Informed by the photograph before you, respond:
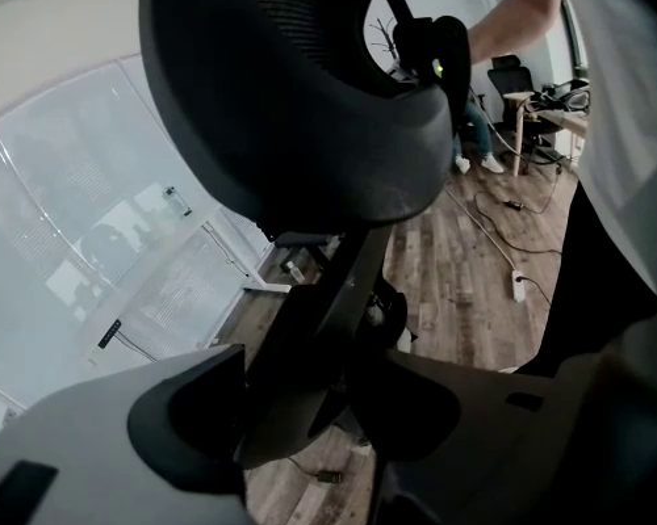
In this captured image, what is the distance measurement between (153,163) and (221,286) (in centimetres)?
119.9

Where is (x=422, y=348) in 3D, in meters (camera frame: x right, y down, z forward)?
(0.494, 0.443, 0.961)

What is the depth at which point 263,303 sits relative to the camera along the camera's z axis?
1614 mm

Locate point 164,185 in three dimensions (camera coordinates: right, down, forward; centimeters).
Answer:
(-123.6, -59.4, 114.1)

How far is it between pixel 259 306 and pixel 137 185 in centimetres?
136.8

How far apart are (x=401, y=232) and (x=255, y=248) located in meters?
1.43

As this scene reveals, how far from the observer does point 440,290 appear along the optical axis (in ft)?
3.72

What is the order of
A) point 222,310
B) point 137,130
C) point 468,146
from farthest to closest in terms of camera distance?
point 468,146 > point 222,310 > point 137,130

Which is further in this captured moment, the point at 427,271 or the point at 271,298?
the point at 271,298

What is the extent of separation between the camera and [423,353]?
942 millimetres

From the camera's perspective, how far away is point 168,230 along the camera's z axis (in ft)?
3.94

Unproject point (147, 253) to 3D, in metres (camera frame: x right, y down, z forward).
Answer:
(-1.278, -0.052, 1.064)

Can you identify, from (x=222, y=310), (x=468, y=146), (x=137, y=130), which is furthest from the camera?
(x=468, y=146)

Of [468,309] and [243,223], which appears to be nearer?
[468,309]

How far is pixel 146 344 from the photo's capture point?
103.5 cm

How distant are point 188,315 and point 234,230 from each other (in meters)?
0.90

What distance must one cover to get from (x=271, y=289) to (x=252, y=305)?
0.768 feet

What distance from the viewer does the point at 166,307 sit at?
1.19 metres

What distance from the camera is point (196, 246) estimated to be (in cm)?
141.6

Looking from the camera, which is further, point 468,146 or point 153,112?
point 468,146

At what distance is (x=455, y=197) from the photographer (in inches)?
63.65

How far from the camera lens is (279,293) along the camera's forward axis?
5.354 feet

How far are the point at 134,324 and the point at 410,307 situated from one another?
185.0 cm
